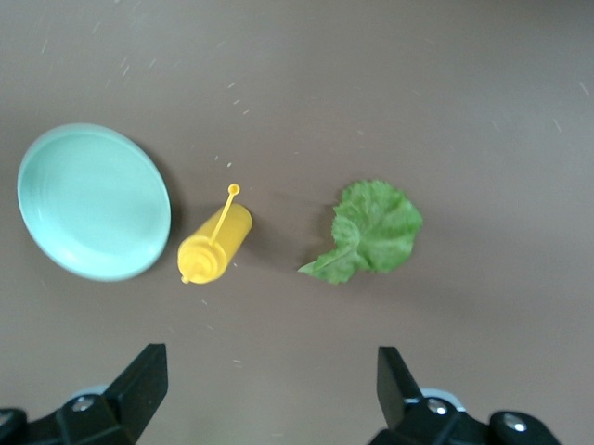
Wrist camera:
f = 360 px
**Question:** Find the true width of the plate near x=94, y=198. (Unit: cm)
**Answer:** approx. 19.6cm

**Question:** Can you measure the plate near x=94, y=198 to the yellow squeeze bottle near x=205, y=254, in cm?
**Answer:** approx. 24.2cm

